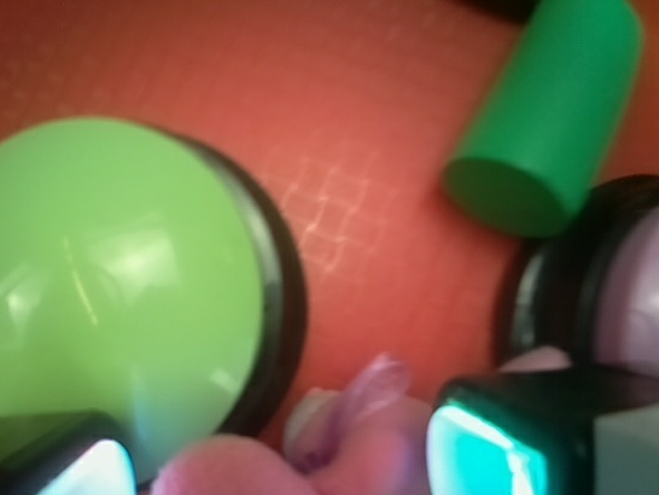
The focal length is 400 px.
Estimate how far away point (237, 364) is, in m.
0.07
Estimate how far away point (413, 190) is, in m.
0.10
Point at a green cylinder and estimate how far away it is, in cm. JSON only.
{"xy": [553, 116], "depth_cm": 7.7}
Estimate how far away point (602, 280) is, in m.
0.07
